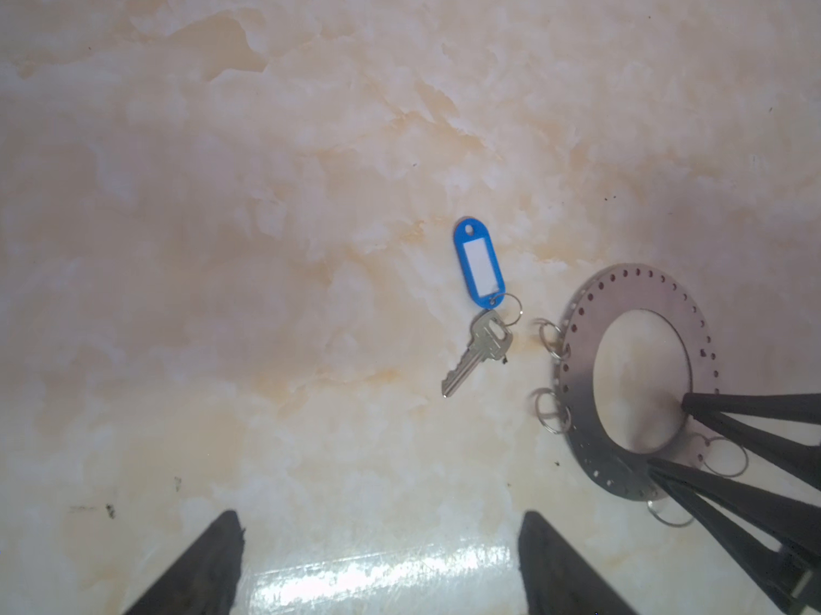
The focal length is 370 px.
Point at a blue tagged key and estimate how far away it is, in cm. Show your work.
Position in the image: (475, 252)
Endpoints: (465, 218), (492, 307)
Apparent size = sqrt((492 - 465)^2 + (307 - 218)^2) = 93 px
Actual size ≈ 4.9 cm
Distance = focal length * actual size / apparent size = 370 * 4.9 / 93 = 19.5 cm
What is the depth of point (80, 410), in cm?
15.2
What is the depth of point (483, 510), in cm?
19.9
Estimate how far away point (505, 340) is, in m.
0.208
